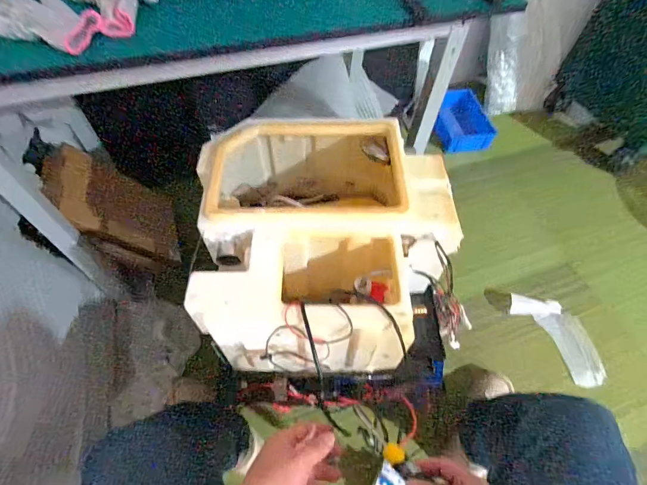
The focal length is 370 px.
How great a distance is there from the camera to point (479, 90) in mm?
1625

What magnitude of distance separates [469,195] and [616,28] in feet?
2.600

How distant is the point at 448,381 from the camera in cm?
97.3

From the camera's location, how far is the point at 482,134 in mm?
1503

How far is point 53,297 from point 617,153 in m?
1.900

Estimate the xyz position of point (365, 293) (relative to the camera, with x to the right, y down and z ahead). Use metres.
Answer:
(0.061, 0.074, 0.536)

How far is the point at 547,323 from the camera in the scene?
3.569ft

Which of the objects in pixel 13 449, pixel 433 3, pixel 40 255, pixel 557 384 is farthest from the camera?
pixel 557 384

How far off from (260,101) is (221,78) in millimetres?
138

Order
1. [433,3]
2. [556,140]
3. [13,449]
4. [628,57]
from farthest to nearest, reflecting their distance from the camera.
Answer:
[556,140] → [628,57] → [433,3] → [13,449]

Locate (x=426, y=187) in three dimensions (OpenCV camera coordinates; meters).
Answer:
(0.155, -0.082, 0.558)

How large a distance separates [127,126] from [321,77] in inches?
23.53

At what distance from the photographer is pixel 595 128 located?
1545mm

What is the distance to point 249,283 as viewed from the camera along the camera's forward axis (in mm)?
468

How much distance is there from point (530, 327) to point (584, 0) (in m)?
1.229

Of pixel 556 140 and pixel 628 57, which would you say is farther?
pixel 556 140

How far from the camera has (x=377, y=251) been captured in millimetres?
551

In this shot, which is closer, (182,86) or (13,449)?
(13,449)

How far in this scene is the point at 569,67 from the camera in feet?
5.123

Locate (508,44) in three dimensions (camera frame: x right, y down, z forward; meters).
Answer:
(0.732, -0.781, 1.459)

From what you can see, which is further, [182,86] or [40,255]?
[182,86]

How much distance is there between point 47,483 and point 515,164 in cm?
160.6

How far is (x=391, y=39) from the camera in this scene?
2.318ft
